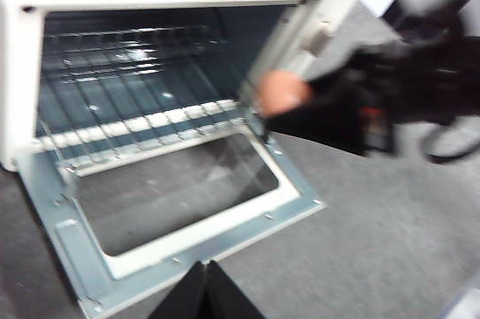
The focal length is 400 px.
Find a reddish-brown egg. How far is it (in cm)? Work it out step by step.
Location: (272, 100)
Edges: (258, 99), (303, 81)
Size in pixels = √((303 - 258)² + (99 - 81)²) = 48 px
Actual size ≈ 4.6 cm
Distance from the camera = focal length × actual size / size in pixels = 400 × 4.6 / 48 = 38.3 cm
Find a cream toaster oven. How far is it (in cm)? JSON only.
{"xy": [109, 77], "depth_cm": 48.5}
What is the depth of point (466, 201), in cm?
65.7
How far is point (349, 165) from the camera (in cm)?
59.9
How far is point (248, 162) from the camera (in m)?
0.522
